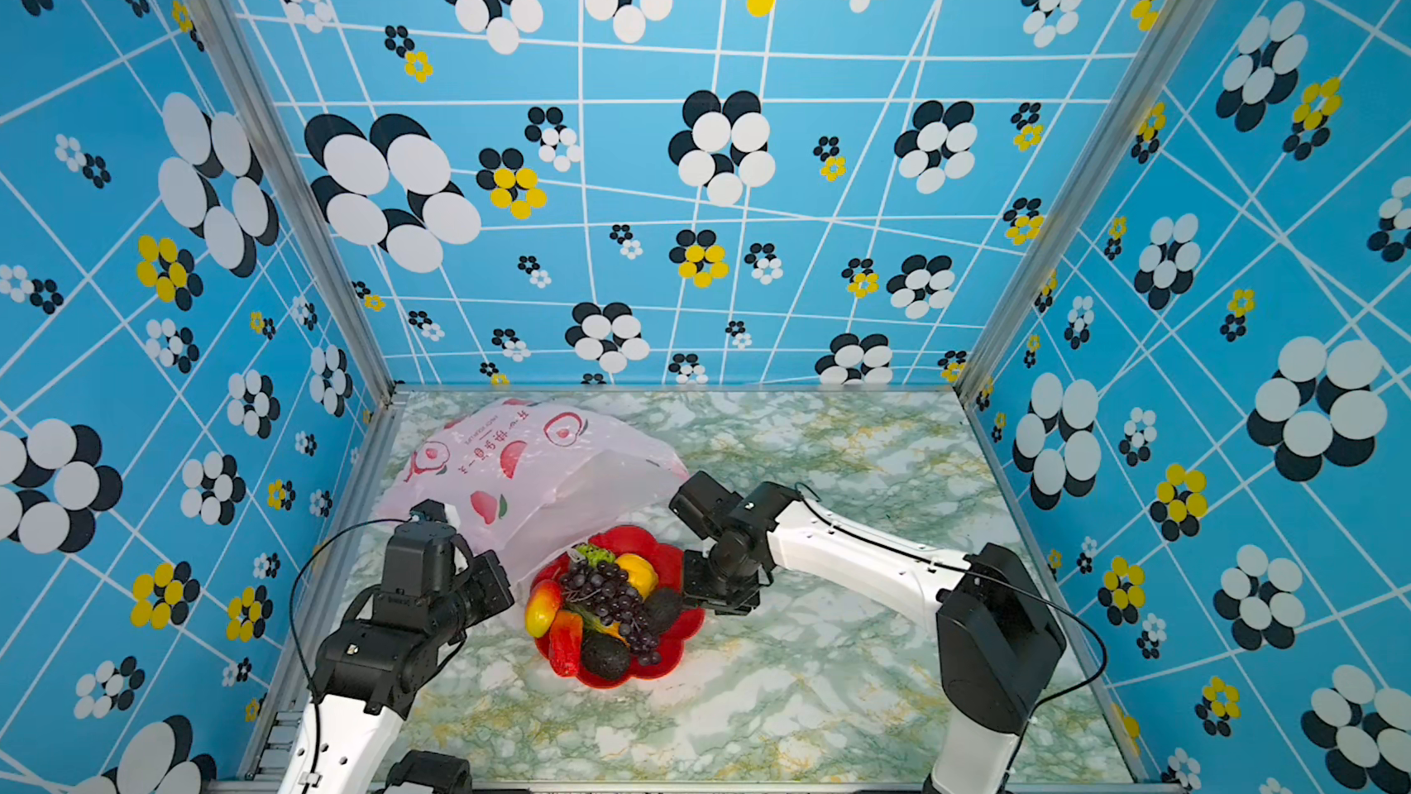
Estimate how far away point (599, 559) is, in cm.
90.6
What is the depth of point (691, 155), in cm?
91.5
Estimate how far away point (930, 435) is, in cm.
115.4
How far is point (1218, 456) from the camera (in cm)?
72.8
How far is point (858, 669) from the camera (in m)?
0.879
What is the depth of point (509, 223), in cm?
100.3
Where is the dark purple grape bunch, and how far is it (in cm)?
(602, 586), 84.9 cm
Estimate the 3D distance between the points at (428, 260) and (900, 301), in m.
0.848
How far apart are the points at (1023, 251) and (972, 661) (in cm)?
83.7
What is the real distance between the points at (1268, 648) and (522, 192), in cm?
111.7
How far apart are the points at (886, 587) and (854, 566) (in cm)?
3.2
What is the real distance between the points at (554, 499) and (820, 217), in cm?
61.9
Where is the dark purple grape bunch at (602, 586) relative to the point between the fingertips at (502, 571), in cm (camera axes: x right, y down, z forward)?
12.2, 3.8, 8.1
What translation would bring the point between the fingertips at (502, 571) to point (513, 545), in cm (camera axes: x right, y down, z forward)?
-0.8, -1.6, 10.4
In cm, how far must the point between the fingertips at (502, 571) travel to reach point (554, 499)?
15.6
